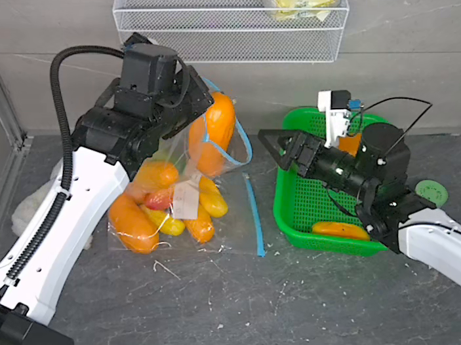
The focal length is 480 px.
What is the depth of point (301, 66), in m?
1.104
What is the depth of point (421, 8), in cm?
101.4
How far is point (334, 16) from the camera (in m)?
0.915
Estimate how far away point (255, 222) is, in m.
0.989
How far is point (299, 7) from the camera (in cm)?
86.6
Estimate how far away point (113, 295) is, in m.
0.953
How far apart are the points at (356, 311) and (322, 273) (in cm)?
9.9
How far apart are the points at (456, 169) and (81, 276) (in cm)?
90.9
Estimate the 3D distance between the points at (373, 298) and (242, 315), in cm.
26.2
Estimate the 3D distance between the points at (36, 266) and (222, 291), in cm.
54.7
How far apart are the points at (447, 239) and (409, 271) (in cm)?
43.6
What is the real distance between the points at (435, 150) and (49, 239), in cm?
103.3
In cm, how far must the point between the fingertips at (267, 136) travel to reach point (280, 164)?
9.2
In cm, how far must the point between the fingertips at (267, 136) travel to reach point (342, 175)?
14.9
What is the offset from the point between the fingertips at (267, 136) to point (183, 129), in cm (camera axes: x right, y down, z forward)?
-13.4, -0.3, -10.2
